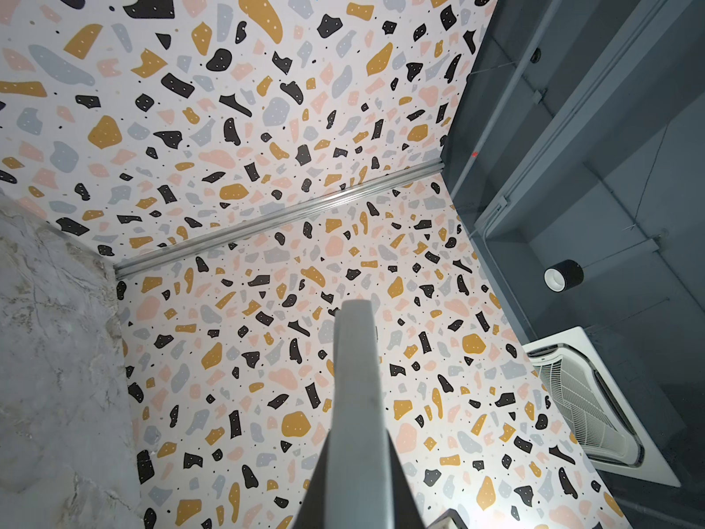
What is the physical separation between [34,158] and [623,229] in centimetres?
318.4

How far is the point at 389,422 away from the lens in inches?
27.78

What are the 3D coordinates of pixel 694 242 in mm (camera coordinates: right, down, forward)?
(2224, -132, 1927)

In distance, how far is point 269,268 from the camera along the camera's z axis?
818 millimetres

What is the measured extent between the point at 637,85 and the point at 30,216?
282.3cm

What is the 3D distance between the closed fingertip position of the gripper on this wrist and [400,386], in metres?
0.70

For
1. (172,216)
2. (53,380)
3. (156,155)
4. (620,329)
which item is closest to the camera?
(53,380)

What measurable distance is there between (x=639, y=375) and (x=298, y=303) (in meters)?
2.40

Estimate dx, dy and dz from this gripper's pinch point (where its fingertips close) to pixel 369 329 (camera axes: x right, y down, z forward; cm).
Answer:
(0.5, -3.7, -0.5)

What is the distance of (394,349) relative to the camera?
774mm

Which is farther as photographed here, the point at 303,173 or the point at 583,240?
the point at 583,240

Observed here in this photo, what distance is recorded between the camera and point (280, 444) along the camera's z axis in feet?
2.18

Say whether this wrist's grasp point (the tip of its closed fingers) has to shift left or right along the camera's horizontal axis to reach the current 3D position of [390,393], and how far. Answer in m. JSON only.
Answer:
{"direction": "right", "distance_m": 0.094}

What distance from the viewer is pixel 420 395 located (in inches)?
29.02

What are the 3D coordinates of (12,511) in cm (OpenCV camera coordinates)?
(-40.8, 27.6, 34.3)

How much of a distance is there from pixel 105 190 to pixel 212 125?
24.2 centimetres

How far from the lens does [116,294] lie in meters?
0.76

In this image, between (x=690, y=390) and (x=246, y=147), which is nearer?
(x=246, y=147)

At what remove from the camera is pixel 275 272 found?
32.13 inches

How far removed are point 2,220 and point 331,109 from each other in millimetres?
586

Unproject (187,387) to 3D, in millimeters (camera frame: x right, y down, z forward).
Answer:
(-391, 272, 692)

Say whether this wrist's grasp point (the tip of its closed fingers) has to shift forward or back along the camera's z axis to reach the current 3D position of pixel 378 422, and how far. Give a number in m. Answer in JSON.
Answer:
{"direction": "back", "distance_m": 0.026}

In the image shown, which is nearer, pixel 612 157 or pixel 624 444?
pixel 624 444

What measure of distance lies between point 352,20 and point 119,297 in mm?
790

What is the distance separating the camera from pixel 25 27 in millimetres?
375

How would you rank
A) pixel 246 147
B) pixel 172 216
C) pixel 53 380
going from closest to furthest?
pixel 53 380, pixel 246 147, pixel 172 216

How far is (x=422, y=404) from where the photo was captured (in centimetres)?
72.8
